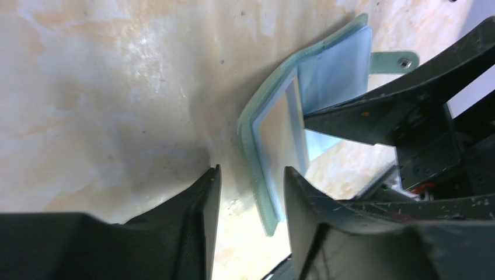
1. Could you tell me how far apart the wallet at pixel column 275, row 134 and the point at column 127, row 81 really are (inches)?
It's about 3.3 inches.
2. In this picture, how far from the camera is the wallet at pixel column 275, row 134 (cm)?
15.2 centimetres.
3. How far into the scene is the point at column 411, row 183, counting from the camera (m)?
The point at column 411, row 183 sits about 0.171 metres away.
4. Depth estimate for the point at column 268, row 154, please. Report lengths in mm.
Somewhere near 148 millimetres.
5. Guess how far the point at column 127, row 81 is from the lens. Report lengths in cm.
10.0 centimetres.
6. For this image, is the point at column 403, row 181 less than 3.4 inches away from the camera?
no
